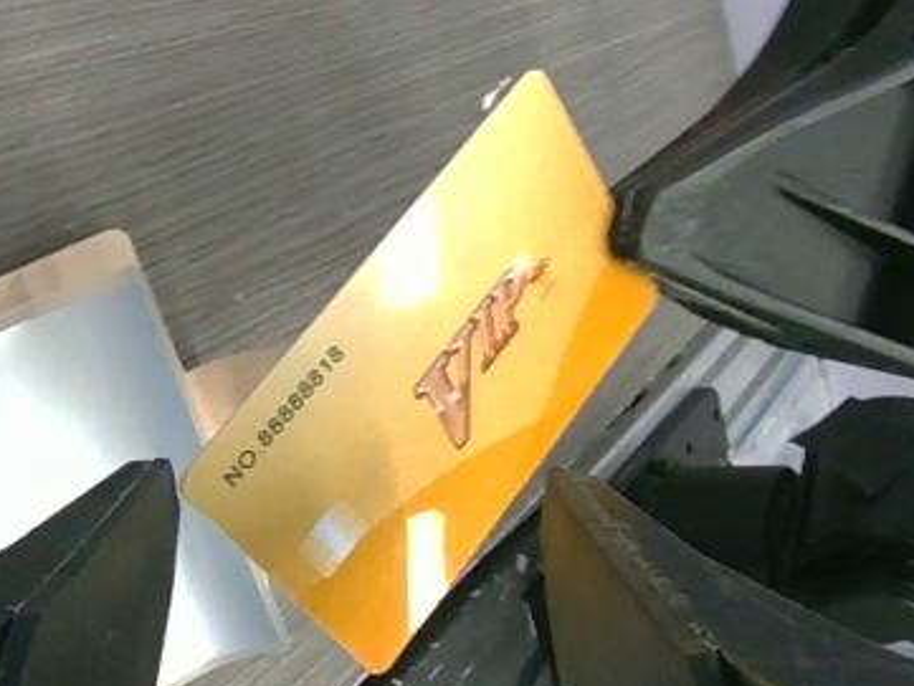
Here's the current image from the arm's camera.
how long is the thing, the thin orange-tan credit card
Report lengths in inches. 3.3 inches
